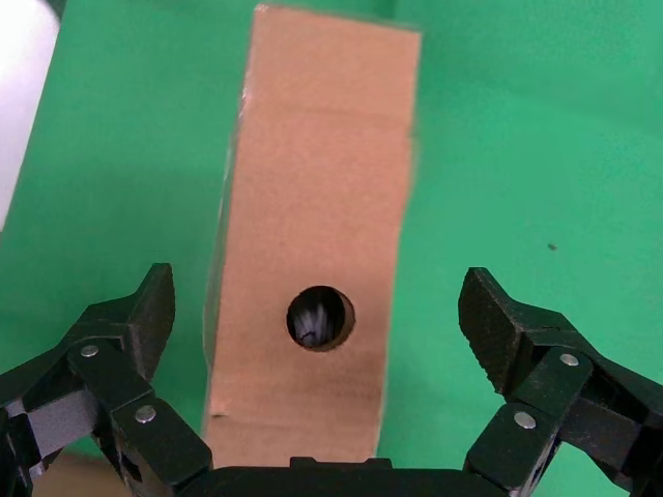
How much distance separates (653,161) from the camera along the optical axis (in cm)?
39.8

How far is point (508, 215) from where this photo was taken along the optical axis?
38.2 cm

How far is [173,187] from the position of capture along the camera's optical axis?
354mm

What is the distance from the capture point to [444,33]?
1.261 ft

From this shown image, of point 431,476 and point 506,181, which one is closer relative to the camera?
point 431,476

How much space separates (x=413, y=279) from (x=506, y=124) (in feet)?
0.490

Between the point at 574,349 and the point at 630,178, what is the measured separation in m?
0.351

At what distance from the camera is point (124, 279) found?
0.347 metres

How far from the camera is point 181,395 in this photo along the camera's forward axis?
0.347 meters

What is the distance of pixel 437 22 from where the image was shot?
38.5 cm

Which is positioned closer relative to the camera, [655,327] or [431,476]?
[431,476]

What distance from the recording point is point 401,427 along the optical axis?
1.190 feet

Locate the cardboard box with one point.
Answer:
[316,238]

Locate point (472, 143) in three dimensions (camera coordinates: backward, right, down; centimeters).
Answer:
(-38.2, 11.5, -8.6)

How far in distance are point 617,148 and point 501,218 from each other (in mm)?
115

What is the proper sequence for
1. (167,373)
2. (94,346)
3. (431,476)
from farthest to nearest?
(167,373) > (94,346) > (431,476)

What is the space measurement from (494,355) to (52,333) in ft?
1.113

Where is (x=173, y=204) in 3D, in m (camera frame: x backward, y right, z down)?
(-0.353, -0.127, -0.035)
